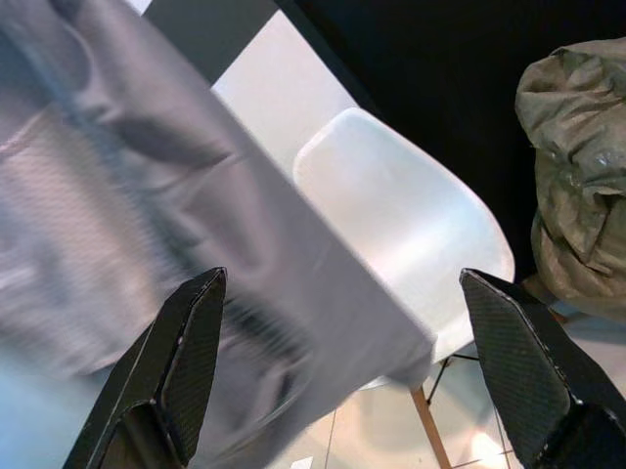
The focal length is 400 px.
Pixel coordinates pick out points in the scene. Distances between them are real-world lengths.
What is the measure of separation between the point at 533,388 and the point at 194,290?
3.06 inches

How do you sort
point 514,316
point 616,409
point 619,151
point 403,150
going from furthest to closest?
point 403,150 → point 619,151 → point 514,316 → point 616,409

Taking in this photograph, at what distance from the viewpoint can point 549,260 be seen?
87.6 cm

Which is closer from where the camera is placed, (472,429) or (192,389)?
(192,389)

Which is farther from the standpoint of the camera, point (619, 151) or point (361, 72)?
point (361, 72)

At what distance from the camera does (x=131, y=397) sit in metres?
0.070

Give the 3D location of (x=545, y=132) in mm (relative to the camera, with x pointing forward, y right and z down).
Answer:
(780, 462, -190)

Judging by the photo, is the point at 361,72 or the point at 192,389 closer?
the point at 192,389

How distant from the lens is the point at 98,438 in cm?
6.4

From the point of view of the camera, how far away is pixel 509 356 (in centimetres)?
8.8

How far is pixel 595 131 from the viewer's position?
2.305ft

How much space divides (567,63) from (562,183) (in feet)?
0.807

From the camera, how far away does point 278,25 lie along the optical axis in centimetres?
90.4

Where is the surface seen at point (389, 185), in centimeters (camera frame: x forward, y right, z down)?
(91.9, 18.0, -10.0)

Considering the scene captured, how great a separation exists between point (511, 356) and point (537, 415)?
0.045 ft

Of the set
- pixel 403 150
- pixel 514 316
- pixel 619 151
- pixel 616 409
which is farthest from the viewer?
pixel 403 150

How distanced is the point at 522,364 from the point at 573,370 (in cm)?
1.1

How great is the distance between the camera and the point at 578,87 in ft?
2.489

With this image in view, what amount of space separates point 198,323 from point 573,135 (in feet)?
2.784

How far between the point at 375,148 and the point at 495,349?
845 millimetres

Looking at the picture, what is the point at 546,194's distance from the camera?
34.40 inches

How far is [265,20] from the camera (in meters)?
0.905

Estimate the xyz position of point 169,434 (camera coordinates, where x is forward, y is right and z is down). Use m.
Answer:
(0.072, -0.026, 0.038)
